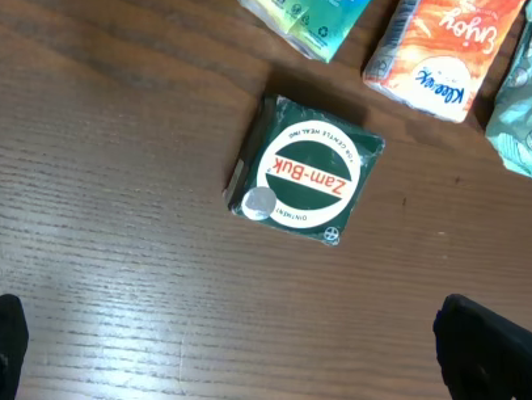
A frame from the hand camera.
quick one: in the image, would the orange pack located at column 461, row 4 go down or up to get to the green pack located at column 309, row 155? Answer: down
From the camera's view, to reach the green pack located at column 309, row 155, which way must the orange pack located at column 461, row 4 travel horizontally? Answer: left
